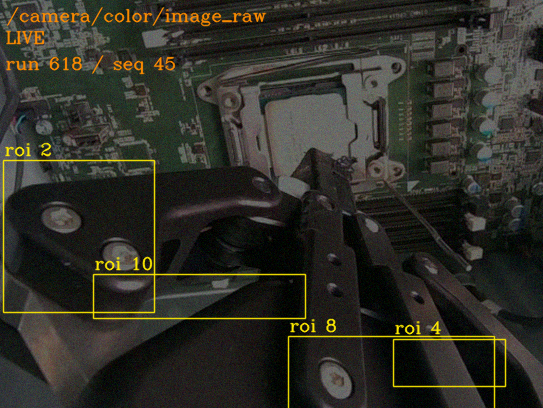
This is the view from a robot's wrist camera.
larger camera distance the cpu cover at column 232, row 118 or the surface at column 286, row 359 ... cpu cover at column 232, row 118
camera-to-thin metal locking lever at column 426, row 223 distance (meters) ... 0.228
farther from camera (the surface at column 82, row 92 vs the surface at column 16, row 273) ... surface at column 82, row 92
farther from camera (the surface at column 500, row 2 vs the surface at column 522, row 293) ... surface at column 522, row 293
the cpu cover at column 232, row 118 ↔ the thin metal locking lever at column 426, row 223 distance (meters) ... 0.119
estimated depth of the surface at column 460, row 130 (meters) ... 0.215
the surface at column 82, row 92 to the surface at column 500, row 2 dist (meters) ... 0.198
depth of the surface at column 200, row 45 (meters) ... 0.196
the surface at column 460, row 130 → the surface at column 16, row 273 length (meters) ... 0.208
